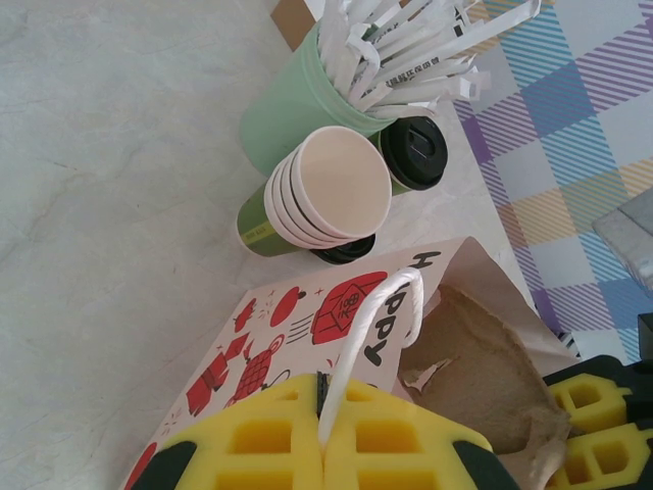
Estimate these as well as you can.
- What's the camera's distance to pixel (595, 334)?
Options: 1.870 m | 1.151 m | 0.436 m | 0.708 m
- 0.708 m
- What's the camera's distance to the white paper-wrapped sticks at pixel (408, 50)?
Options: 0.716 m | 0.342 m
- 0.342 m
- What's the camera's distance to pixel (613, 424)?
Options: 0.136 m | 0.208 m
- 0.136 m
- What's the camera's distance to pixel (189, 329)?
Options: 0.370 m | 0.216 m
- 0.370 m
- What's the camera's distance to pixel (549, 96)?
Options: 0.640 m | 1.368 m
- 0.640 m
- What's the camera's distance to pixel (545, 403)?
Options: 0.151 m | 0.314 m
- 0.151 m
